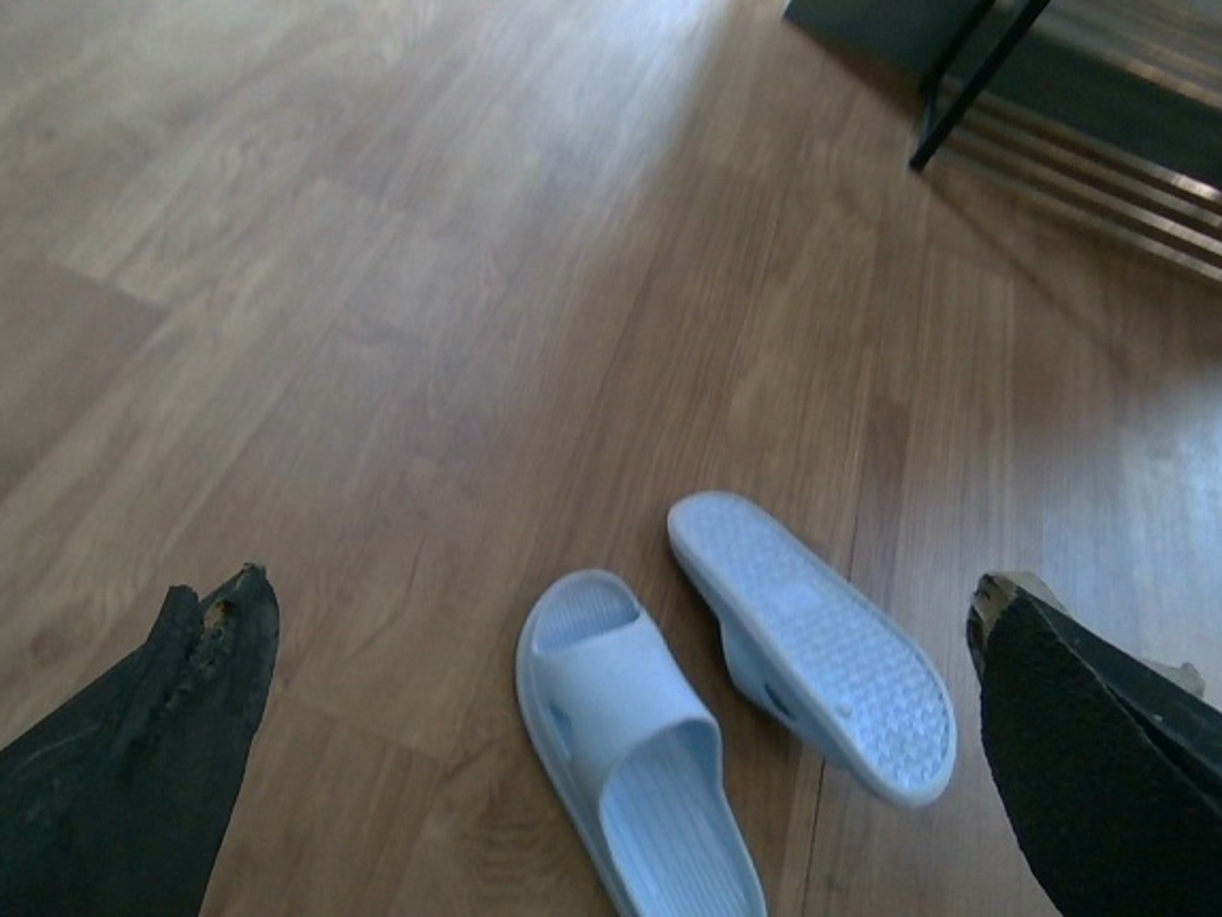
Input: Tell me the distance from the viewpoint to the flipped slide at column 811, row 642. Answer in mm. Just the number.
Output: 502
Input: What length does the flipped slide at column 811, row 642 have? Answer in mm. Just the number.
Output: 219
